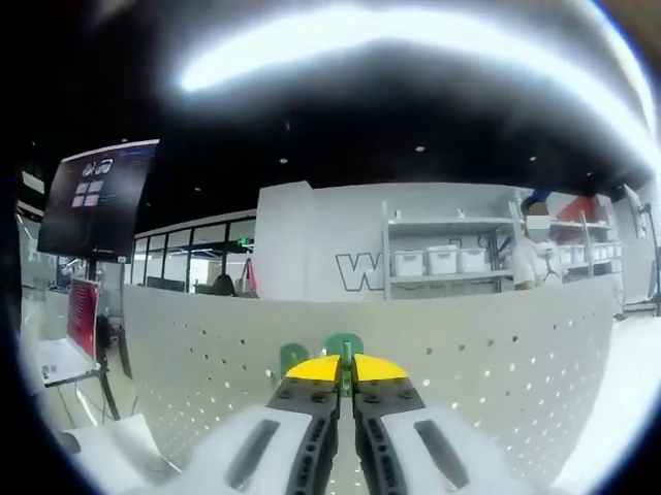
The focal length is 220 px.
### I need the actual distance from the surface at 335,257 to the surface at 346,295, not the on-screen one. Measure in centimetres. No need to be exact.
Around 50 centimetres, point to point.

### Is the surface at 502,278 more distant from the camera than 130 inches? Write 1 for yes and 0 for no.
0

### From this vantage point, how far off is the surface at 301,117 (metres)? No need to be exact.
Roughly 1.87 metres.

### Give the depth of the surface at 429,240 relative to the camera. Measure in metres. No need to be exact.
I'd estimate 2.51 metres.

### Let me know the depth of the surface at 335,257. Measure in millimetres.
Estimated at 2727 millimetres.

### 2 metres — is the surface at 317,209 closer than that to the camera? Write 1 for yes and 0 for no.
0

